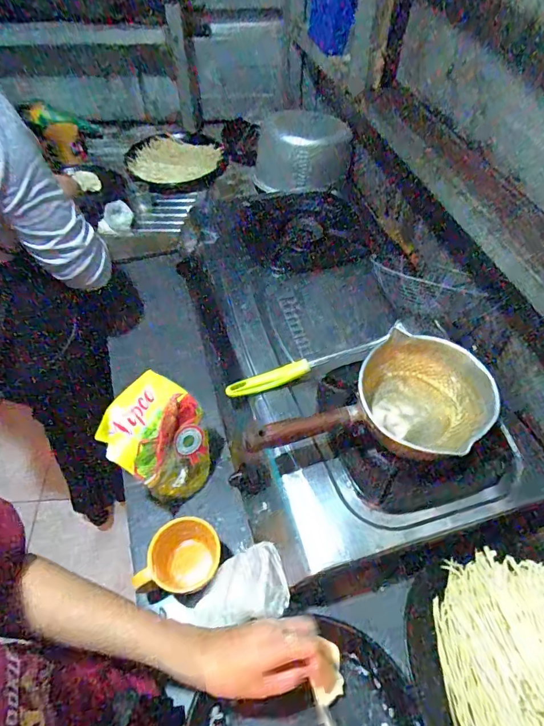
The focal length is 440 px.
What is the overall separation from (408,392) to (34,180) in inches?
21.25

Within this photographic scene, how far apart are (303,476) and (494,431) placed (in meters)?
0.250

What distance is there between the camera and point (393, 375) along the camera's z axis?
23.17 inches

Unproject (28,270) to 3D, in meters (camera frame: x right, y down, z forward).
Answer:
(-0.340, -0.130, 0.614)

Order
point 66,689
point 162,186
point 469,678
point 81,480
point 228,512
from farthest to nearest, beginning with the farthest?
point 162,186 > point 81,480 > point 228,512 > point 469,678 > point 66,689

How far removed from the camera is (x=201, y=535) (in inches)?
21.28

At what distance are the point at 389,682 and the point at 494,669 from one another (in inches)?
4.80

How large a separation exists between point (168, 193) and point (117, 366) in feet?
1.594

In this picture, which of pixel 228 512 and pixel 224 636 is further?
pixel 228 512

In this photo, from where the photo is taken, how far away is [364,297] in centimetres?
74.4

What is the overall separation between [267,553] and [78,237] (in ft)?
1.587

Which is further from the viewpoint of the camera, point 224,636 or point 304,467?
point 304,467

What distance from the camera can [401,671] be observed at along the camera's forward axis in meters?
0.497

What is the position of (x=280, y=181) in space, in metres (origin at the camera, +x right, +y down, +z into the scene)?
(0.021, -0.429, 1.042)

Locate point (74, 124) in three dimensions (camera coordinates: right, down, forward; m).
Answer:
(-0.499, -0.602, 1.111)

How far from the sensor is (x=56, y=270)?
0.631m

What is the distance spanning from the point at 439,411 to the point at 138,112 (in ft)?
3.375

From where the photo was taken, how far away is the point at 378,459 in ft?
1.732

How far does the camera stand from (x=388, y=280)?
70.9cm

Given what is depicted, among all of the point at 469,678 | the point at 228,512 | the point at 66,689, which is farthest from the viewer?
the point at 228,512

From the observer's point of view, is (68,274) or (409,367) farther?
(68,274)

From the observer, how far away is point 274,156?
1015 millimetres

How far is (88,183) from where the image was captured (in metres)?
0.996
